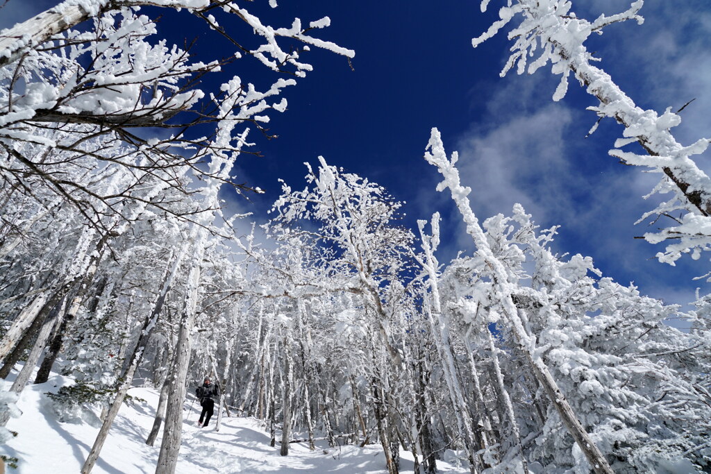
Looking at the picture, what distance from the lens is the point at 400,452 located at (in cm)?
1014

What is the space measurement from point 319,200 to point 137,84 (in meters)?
7.51

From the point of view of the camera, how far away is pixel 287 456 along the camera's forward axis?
39.5 feet

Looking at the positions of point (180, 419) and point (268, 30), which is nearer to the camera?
point (268, 30)

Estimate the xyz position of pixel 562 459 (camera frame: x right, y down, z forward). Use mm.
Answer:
(5062, 5462, 7484)

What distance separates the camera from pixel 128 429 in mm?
11031

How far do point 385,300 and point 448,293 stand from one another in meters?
3.01

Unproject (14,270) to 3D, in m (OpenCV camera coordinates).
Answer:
(-18.10, 1.77, 16.20)

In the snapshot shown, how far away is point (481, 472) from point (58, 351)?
1249 centimetres

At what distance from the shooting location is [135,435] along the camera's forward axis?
10930mm

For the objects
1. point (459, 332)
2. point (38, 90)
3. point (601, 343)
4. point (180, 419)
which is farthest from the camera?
point (459, 332)

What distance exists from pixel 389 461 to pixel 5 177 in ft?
25.4

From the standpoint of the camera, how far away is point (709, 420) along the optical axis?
220 inches

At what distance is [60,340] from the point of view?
30.7 ft

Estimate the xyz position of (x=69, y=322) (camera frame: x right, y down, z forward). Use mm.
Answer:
(-8007, 2388, 8539)

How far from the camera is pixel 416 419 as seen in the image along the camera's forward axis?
27.3ft

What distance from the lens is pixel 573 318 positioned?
886 centimetres

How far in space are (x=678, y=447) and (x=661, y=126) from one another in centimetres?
611

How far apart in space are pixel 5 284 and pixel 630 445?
2576 cm

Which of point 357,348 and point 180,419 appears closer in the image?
point 180,419

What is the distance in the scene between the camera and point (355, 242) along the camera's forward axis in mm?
8617

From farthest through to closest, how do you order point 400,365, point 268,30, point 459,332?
point 459,332
point 400,365
point 268,30

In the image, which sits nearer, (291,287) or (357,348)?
(357,348)
